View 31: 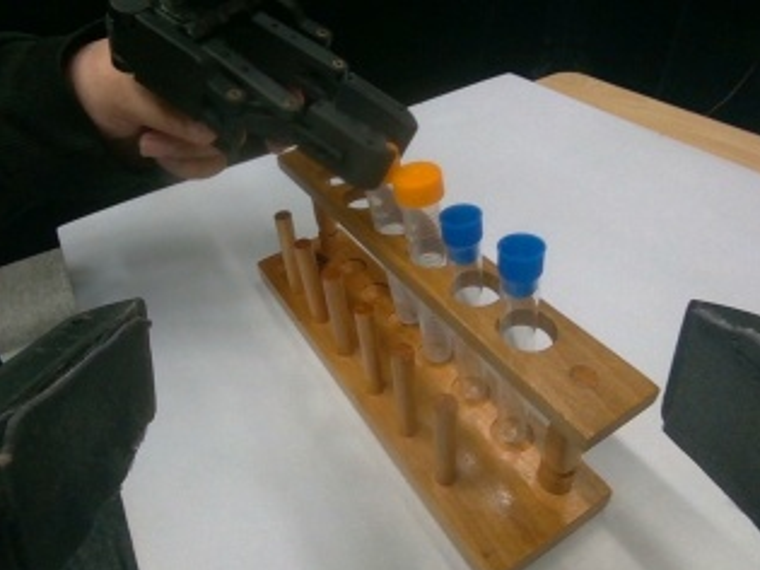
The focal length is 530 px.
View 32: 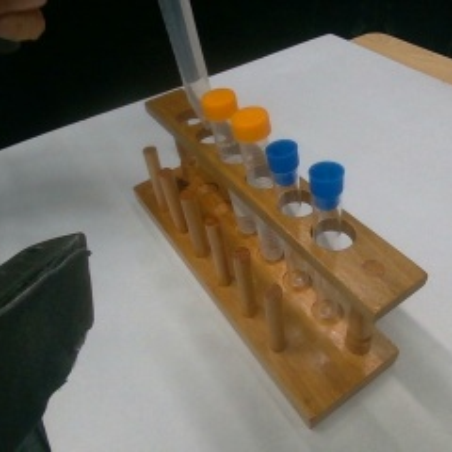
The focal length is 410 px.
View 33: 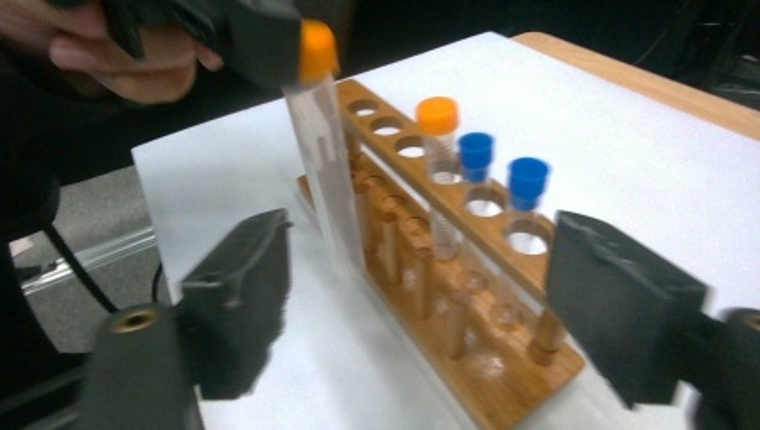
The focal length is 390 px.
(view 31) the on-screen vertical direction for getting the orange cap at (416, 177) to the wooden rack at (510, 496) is down
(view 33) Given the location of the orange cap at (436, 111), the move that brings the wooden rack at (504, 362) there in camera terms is 4.0 centimeters left, 13.1 centimeters up and 2.1 centimeters back.
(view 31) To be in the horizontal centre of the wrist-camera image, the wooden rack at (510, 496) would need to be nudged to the left.
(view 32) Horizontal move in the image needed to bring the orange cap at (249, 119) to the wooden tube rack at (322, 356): right.
